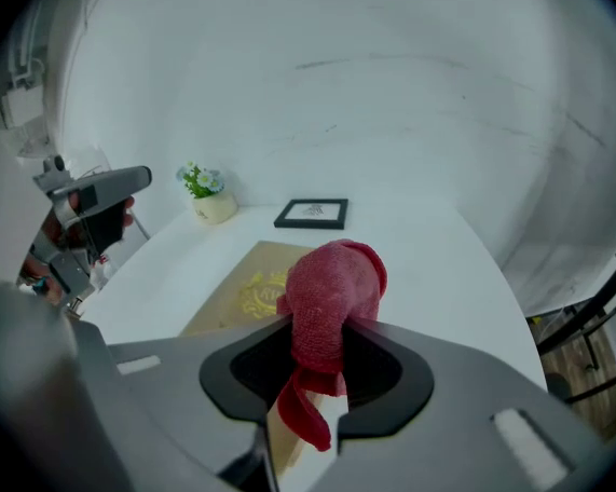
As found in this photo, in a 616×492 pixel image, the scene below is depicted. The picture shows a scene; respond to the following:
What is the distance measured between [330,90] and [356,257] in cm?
32.7

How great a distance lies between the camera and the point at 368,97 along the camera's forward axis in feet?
0.73

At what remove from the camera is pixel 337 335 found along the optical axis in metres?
0.08

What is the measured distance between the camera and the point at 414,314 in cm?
16.8

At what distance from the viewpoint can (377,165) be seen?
307 mm

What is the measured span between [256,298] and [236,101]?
41.3cm

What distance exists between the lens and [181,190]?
0.51 metres

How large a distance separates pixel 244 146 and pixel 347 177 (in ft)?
0.87

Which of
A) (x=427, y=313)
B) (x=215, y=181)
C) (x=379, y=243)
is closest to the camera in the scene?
(x=427, y=313)

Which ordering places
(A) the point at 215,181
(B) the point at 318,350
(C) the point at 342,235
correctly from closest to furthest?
1. (B) the point at 318,350
2. (C) the point at 342,235
3. (A) the point at 215,181

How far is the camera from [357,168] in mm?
324

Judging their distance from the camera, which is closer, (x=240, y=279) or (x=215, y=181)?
(x=240, y=279)

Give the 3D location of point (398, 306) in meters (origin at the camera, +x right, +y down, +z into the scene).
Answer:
(0.112, 0.078, 0.180)

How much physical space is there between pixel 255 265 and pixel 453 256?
0.31 m

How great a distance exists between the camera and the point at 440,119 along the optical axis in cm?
20.1

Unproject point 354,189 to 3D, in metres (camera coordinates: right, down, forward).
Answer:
(0.108, -0.133, 0.358)

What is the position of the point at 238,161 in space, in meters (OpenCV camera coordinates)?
(-0.185, -0.221, 0.386)

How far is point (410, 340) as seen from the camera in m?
0.06

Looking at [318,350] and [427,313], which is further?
[427,313]

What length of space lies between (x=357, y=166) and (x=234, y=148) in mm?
310

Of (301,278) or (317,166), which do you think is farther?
(317,166)

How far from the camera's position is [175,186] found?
50.5 cm

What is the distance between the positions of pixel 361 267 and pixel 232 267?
25.2 centimetres
